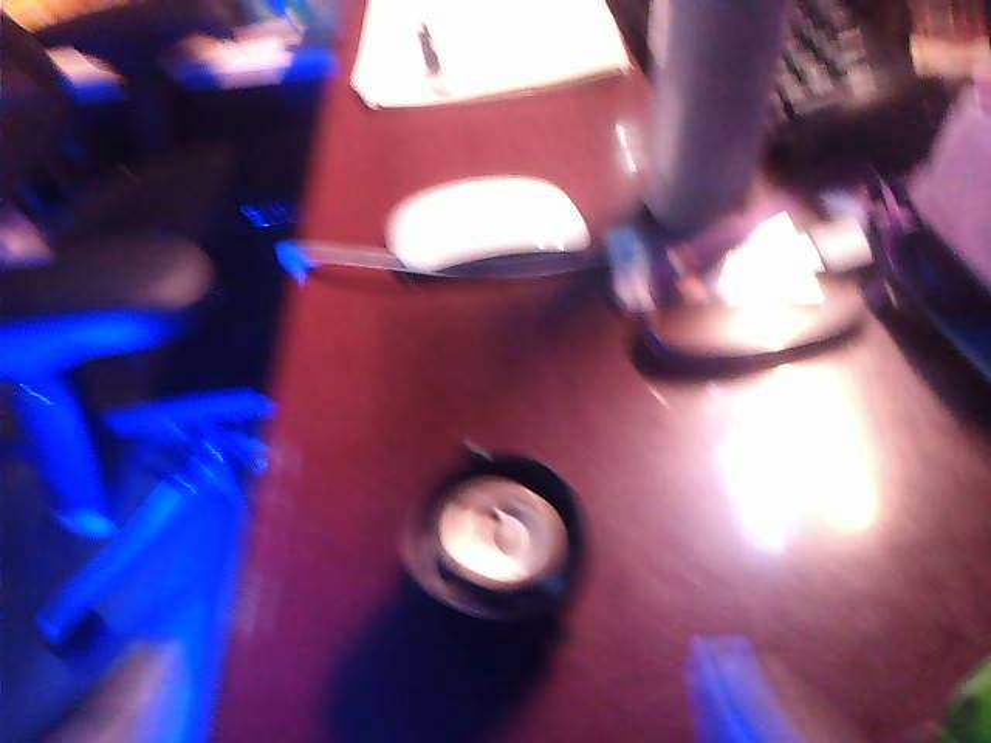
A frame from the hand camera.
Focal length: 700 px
<question>If we only count the gripper's forward direction, how far is the white mouse at (456, 223) from the fingertips?</question>
<answer>35.0 centimeters</answer>
